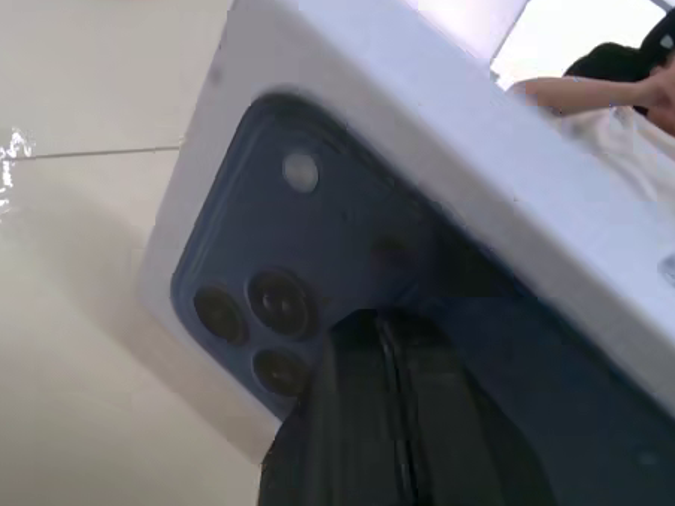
1. At what distance from the camera does point (492, 211) appear?
~80 mm.
2. At what distance from the camera does point (200, 244) appear?
~109 mm.
3. At what distance from the camera does point (445, 176) appear?
~81 mm.
4. At what distance from the camera does point (621, 115) appear?
~1006 mm.
